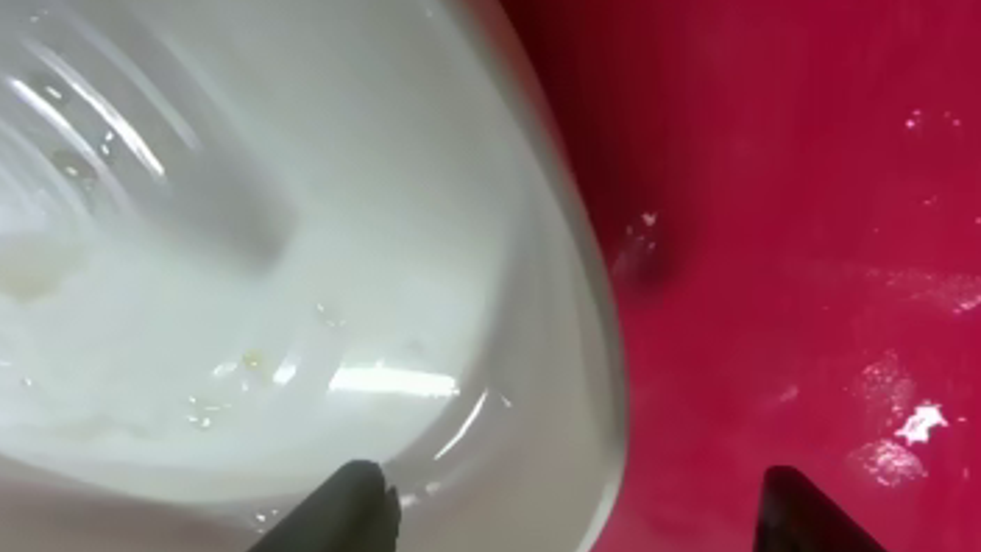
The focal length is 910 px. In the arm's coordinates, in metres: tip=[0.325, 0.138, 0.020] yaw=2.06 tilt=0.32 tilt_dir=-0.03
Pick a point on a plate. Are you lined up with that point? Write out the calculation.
Plate: at (101, 182)
Where the gripper would land: (587, 389)
Error right in the picture ≈ -0.059 m
Error up in the picture ≈ 0.018 m
Picture right, in the arm's axes = (cos(yaw), sin(yaw)) = (cos(2.06), sin(2.06)) = (-0.470, 0.883)
Picture up, in the arm's axes = (-sin(yaw), cos(yaw)) = (-0.883, -0.470)
Move = error right × picture right + error up × picture up = -0.059 × (-0.470, 0.883) + 0.018 × (-0.883, -0.470) = (0.012, -0.061) m
Goal = tip + move = (0.325, 0.138) + (0.012, -0.061) = (0.337, 0.077) m
Length of the move = √(0.012² + (-0.061)²) = 0.062 m
Lined up (within 0.02 m)? 0.062 ≥ 0.02, so no
